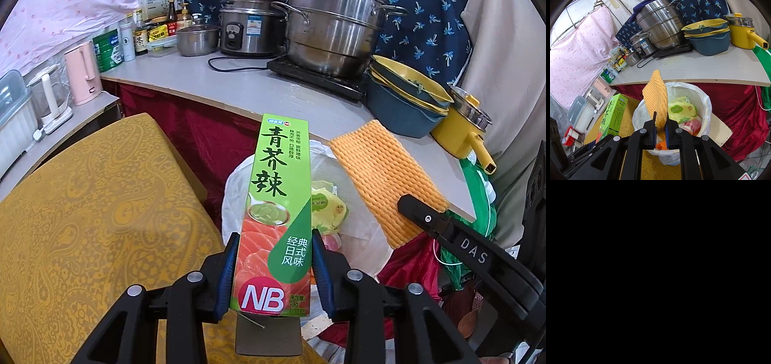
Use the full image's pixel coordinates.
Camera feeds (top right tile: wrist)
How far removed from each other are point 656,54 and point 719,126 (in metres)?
0.571

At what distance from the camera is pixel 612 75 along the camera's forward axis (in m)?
0.980

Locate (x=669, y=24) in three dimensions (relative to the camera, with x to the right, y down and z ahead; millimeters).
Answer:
(45, -362, 346)

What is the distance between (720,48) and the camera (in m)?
0.261

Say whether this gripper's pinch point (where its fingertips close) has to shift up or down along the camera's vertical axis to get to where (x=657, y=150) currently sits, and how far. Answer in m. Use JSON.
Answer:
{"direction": "down", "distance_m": 0.111}

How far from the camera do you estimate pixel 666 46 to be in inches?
18.19

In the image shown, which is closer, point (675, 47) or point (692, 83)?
point (692, 83)

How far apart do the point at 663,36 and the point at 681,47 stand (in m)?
0.118

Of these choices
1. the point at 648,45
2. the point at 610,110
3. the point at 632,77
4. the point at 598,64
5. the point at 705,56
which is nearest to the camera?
the point at 610,110

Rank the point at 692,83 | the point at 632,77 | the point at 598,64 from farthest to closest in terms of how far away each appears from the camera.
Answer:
the point at 598,64 → the point at 632,77 → the point at 692,83

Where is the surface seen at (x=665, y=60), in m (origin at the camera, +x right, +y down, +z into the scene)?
(0.028, -0.192, 0.486)

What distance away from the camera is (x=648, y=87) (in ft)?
0.617

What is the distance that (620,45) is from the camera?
3.662 feet

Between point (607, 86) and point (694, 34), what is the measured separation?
99.8 cm

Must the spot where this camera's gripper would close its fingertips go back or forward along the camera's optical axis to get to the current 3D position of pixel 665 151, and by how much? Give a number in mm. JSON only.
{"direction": "forward", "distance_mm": 43}

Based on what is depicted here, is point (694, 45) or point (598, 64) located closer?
point (694, 45)

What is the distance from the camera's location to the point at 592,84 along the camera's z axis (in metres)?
0.857

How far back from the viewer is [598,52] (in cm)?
86.8

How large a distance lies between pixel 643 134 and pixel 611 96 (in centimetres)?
89.5

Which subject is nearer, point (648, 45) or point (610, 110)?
point (610, 110)

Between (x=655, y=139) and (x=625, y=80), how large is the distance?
66.4 centimetres

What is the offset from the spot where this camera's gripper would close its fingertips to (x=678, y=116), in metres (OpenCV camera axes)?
(0.066, 0.055, 0.188)

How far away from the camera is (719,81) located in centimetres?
21.6

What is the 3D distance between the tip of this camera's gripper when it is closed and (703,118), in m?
0.120

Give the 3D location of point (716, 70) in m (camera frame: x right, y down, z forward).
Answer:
(0.189, -0.078, 0.240)

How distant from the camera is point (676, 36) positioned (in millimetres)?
401

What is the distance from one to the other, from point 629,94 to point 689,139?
38.23 inches
